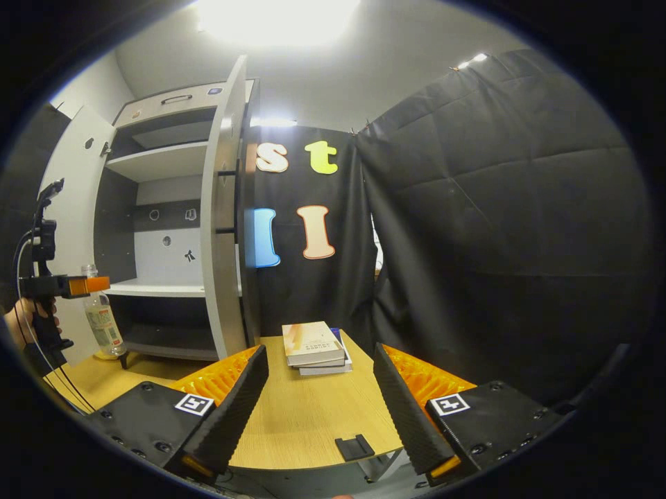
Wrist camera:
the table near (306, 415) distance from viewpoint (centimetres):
39.7
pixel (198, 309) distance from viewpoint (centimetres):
73.0
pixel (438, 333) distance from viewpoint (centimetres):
72.8
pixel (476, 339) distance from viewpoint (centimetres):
57.4
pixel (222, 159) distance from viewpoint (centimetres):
30.6
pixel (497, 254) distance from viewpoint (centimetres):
52.7
